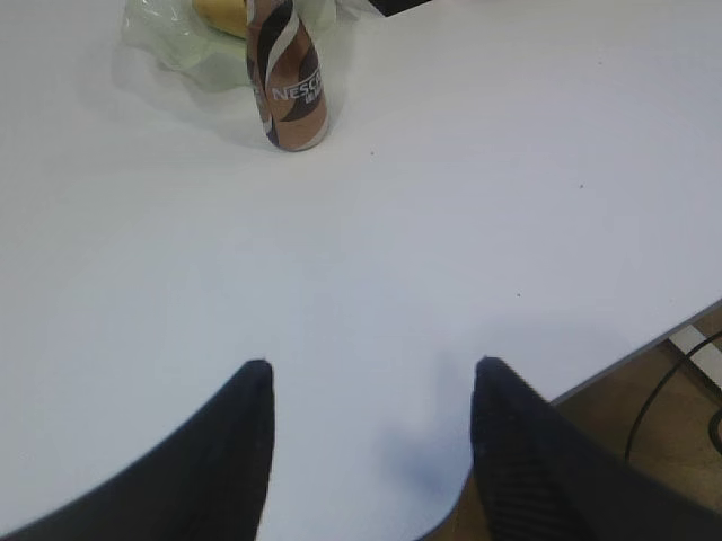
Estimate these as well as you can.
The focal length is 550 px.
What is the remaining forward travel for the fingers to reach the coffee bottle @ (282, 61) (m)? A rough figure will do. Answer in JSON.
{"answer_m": 0.34}
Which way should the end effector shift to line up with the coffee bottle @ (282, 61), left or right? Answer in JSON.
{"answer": "left"}
